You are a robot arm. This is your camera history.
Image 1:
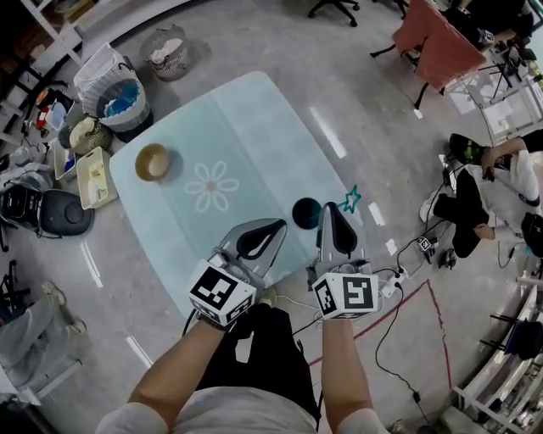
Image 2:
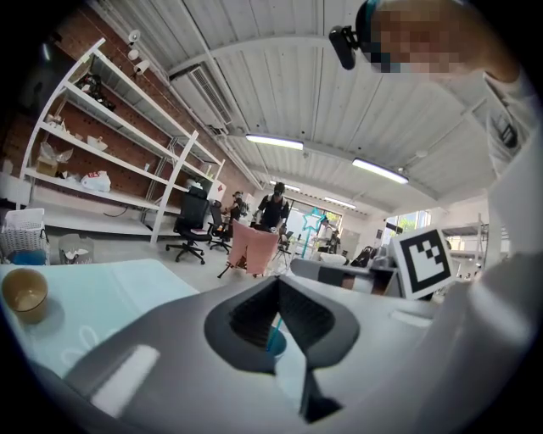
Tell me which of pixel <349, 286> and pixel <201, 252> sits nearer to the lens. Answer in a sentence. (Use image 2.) Comparing how far pixel <349, 286> and pixel <201, 252> are from the camera, the nearer is pixel <349, 286>.
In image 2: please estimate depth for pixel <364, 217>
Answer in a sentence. Pixel <364, 217> appears at a camera distance of 5.04 m.
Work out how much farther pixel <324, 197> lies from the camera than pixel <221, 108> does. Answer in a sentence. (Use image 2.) Relative to pixel <221, 108>, pixel <324, 197> is further back by 2.59 m.
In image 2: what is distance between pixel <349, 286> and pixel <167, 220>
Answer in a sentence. A string stretched from pixel <349, 286> to pixel <167, 220> would measure 3.19 m.
